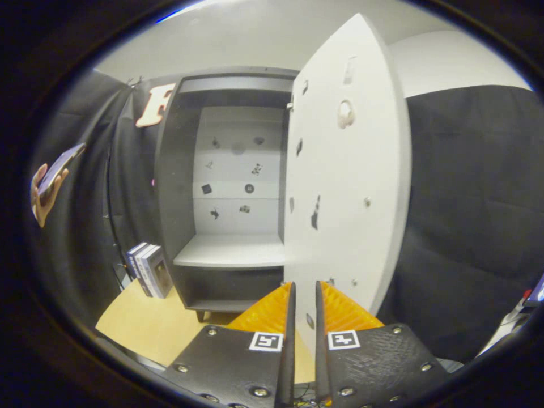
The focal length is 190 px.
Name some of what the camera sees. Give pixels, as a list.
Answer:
- pale shelf (229, 252)
- phone (49, 181)
- grey cabinet (224, 170)
- wooden table (151, 326)

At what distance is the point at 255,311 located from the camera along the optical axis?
9.6cm

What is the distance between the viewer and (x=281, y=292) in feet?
0.393

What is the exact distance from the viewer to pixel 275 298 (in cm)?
11.2

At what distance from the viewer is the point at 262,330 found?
0.244 ft

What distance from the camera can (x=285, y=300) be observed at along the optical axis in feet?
0.357

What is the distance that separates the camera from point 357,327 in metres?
0.068

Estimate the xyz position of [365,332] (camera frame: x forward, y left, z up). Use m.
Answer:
(0.057, -0.039, -0.068)

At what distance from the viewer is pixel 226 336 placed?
0.207ft

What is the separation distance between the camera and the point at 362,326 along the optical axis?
0.068 meters

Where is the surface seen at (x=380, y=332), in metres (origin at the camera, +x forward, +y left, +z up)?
(0.054, -0.046, -0.069)
